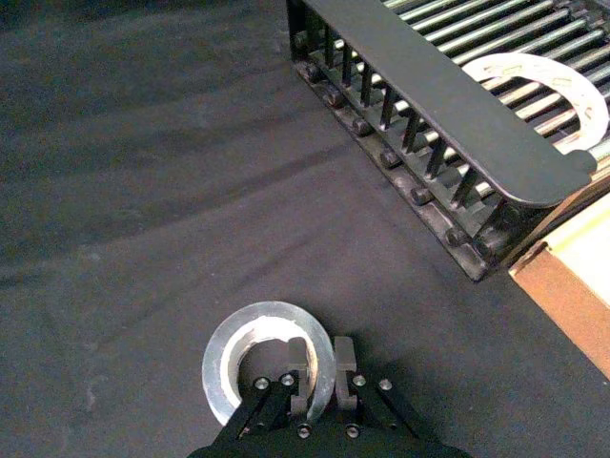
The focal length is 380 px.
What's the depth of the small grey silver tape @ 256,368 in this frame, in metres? About 0.186m.
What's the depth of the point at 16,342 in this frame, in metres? About 0.202m.
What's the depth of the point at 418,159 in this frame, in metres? About 0.216m.
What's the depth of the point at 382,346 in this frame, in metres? About 0.189m.
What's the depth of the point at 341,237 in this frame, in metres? About 0.220m.
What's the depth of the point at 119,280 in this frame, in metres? About 0.216m.
